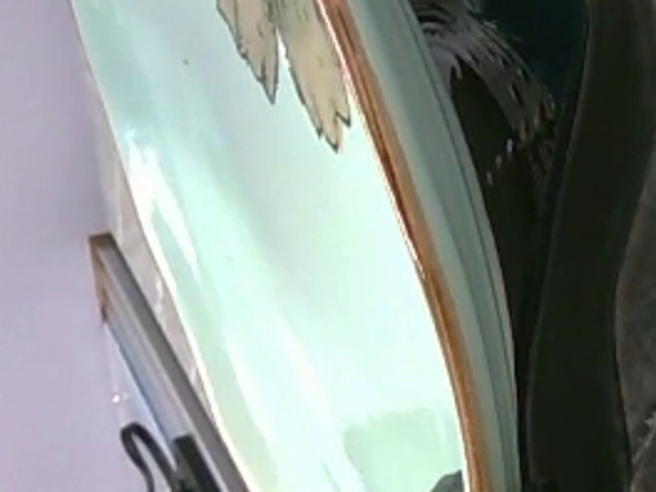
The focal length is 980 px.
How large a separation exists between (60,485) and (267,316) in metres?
0.70

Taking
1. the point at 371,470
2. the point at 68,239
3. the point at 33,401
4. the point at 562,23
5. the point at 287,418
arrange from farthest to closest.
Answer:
1. the point at 33,401
2. the point at 68,239
3. the point at 287,418
4. the point at 371,470
5. the point at 562,23

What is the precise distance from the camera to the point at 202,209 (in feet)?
0.83

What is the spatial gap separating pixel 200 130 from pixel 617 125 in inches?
5.10

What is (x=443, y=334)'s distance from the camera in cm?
10.8

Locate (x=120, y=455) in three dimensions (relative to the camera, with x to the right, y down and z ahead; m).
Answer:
(-0.177, 0.183, 0.882)

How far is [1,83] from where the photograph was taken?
666 mm

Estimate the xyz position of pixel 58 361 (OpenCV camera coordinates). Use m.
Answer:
(-0.205, 0.092, 0.805)

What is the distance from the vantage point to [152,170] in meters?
0.27

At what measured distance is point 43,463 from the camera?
2.805 ft

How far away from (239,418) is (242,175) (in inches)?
2.90

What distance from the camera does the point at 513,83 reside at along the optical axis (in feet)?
0.51

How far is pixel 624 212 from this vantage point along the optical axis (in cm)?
14.2

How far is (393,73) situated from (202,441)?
0.51 meters

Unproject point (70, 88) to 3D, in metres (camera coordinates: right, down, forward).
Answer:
(-0.158, -0.097, 0.680)

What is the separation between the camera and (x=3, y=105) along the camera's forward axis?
2.212ft

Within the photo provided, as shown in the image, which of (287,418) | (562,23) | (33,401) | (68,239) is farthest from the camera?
(33,401)

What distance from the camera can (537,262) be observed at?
13.5 centimetres

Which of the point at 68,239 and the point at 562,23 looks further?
the point at 68,239

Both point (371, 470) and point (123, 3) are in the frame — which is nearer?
point (371, 470)

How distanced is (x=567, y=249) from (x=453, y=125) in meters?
0.03

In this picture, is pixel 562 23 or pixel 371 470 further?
pixel 371 470

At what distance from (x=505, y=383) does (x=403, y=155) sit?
29 mm
